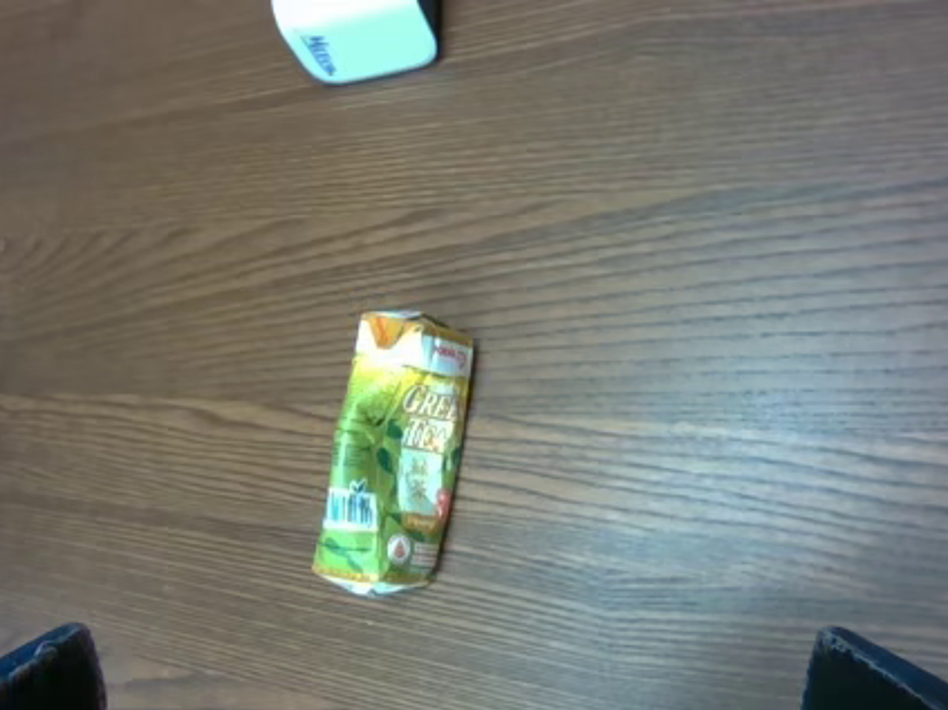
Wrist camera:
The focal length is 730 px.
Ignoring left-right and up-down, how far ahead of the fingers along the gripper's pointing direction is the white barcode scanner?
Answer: About 40.5 centimetres
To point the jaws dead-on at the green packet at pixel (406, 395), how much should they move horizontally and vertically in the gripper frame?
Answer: Left by 2.2 centimetres, then down by 7.5 centimetres
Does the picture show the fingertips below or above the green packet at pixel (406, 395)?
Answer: Below
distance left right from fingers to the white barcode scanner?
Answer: Left by 5.7 centimetres
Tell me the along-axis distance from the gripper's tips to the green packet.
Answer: About 25.3 centimetres
